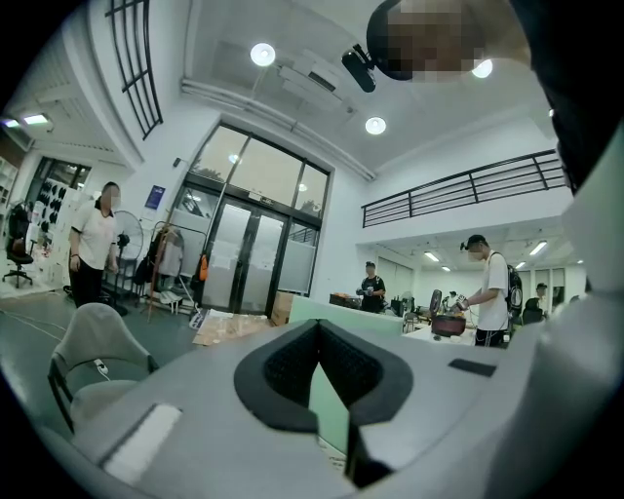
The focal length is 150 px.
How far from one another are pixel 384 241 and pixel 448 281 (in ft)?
15.01

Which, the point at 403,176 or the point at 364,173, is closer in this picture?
the point at 403,176

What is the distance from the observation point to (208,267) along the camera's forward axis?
244.7 cm

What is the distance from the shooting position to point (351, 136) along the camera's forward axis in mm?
3662

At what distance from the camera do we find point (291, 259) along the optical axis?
3383 millimetres

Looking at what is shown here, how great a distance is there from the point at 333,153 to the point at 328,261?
115.44 inches

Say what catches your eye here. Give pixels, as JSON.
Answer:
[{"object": "folder", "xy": [330, 410]}]

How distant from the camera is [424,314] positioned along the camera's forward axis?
183.16 inches

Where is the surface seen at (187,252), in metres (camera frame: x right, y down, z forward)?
(-2.355, 0.100, 2.262)

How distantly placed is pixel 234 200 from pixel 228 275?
153.9cm

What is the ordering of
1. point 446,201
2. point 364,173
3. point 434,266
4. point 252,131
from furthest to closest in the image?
point 434,266 > point 364,173 > point 252,131 > point 446,201

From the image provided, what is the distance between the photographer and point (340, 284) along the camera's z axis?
3716 mm

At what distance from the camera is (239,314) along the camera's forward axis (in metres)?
2.63

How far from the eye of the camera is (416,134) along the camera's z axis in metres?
2.80

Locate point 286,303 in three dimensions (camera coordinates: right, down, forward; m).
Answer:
(-0.519, 1.061, 2.653)

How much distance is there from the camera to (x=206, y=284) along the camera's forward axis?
240.1 centimetres

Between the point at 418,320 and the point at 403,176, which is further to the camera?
the point at 418,320

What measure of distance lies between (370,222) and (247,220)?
3153mm
